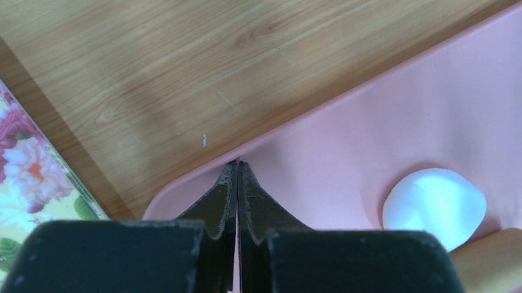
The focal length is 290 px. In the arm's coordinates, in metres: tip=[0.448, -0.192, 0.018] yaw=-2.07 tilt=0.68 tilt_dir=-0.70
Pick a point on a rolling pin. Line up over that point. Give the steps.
Rolling pin: at (487, 259)
Where the gripper would land: (236, 165)
Gap right in the image ≈ 0.151 m
Gap up in the image ≈ -0.062 m
Image right, in the arm's axes = (cos(yaw), sin(yaw)) = (cos(-2.07), sin(-2.07)) = (-0.479, -0.878)
Image up, in the arm's axes = (-sin(yaw), cos(yaw)) = (0.878, -0.479)
Move = gap right × image right + gap up × image up = 0.151 × (-0.479, -0.878) + (-0.062) × (0.878, -0.479) = (-0.127, -0.103) m
Goal = tip + move = (0.448, -0.192) + (-0.127, -0.103) = (0.321, -0.295) m
Distance to move = √((-0.127)² + (-0.103)²) = 0.164 m
Lined up already (within 0.02 m)? 0.164 ≥ 0.02, so no
